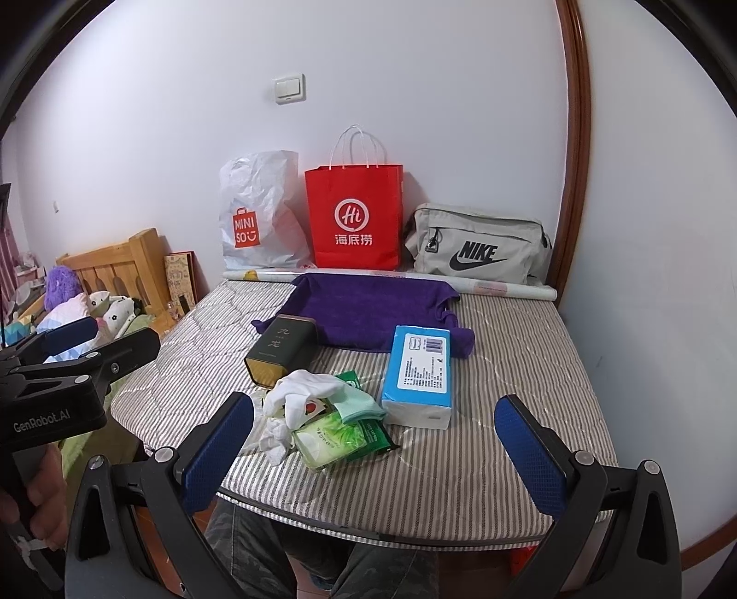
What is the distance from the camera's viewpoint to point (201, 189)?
2.524 ft

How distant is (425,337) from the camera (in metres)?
0.44

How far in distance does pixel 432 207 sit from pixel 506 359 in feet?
1.32

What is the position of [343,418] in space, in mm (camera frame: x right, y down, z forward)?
(-36, 118, 306)

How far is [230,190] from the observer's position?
2.056ft

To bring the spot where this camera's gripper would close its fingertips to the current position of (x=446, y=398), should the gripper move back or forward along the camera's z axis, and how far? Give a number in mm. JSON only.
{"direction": "forward", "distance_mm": 209}

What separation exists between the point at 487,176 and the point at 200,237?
3.206 feet

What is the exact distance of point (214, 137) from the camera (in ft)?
2.19

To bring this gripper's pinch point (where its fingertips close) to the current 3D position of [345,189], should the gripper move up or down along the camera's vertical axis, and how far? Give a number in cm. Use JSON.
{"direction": "up", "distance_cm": 33.4}

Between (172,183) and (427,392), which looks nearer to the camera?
(427,392)

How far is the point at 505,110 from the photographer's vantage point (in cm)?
55.1

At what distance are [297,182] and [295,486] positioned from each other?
715mm

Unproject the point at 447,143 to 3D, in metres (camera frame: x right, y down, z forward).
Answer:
(0.191, -0.451, 0.635)

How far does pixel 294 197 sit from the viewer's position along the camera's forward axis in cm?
70.8

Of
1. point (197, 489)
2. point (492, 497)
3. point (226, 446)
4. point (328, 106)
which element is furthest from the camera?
point (328, 106)

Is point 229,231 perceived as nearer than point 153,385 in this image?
No

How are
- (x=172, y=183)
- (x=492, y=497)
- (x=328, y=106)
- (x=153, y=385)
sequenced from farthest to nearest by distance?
(x=172, y=183) > (x=328, y=106) > (x=153, y=385) > (x=492, y=497)

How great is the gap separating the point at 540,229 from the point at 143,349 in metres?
0.78

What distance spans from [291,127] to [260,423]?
74.3 centimetres

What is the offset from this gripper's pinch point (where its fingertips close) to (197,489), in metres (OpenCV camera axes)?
(-0.055, 0.016, -0.068)

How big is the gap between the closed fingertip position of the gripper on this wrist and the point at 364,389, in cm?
31.2

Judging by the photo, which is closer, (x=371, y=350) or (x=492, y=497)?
(x=492, y=497)

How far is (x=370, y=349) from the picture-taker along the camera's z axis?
0.50 metres

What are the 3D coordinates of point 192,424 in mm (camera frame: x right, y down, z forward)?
(-288, 175, 356)

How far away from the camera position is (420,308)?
59.7 centimetres

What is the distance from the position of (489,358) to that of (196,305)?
69.8 centimetres

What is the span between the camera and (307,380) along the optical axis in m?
0.34
